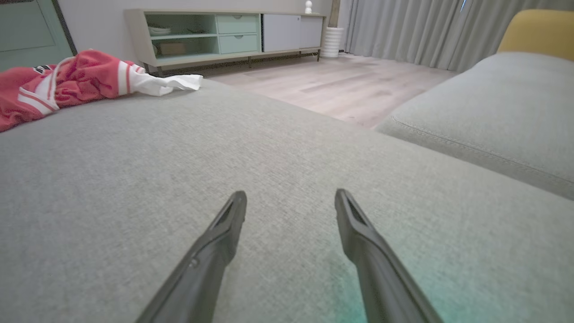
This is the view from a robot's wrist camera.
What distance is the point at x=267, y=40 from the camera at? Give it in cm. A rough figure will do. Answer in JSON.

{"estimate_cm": 211}

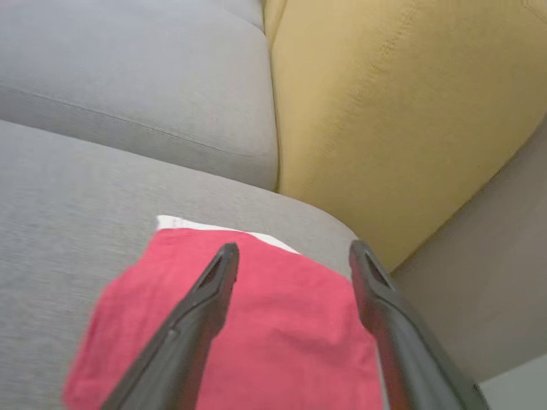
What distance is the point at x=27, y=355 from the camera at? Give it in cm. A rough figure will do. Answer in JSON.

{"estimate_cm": 14}

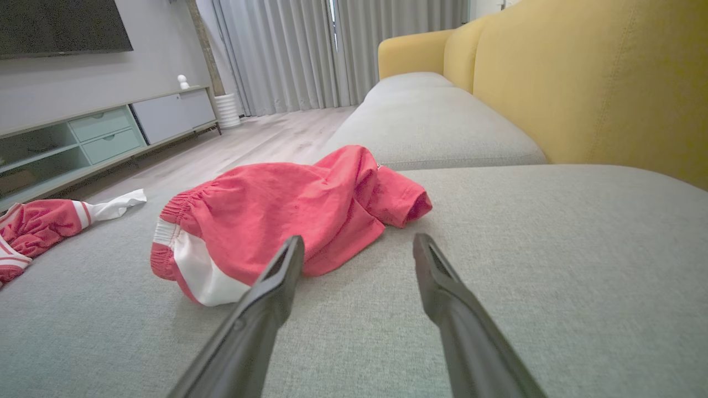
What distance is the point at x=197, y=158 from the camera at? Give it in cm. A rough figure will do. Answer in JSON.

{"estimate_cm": 217}

